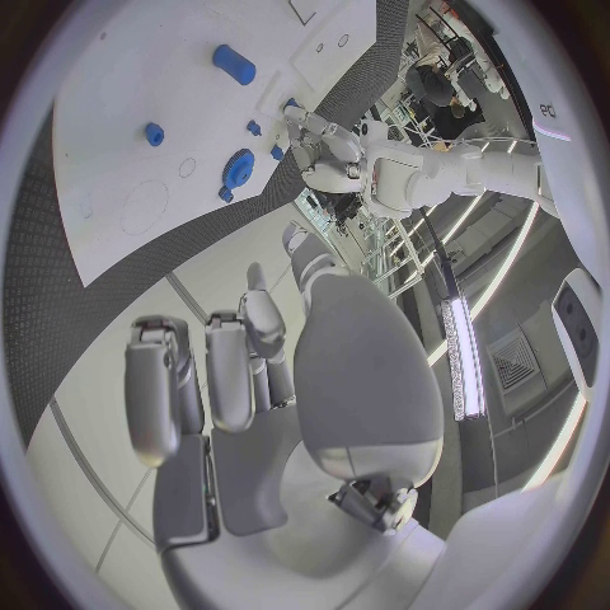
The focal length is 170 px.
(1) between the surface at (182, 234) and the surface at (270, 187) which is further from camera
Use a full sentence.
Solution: Out of the surface at (182, 234) and the surface at (270, 187), the one further from the camera is the surface at (270, 187).
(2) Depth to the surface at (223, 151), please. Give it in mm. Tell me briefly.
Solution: The depth at the surface at (223, 151) is 188 millimetres.
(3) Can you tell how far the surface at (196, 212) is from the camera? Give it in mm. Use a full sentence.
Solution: Seen from the camera, the surface at (196, 212) lies at a depth of 240 millimetres.
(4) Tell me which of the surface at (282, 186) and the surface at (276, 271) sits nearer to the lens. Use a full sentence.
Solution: In this photo, of the surface at (282, 186) and the surface at (276, 271), the one closer to the camera is the surface at (282, 186).
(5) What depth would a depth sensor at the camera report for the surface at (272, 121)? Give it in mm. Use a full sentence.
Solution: The picture puts the surface at (272, 121) at a depth of 213 millimetres.
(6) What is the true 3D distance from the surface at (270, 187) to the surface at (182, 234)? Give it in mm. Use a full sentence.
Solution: Measured in 3D, the distance from the surface at (270, 187) to the surface at (182, 234) is 275 millimetres.
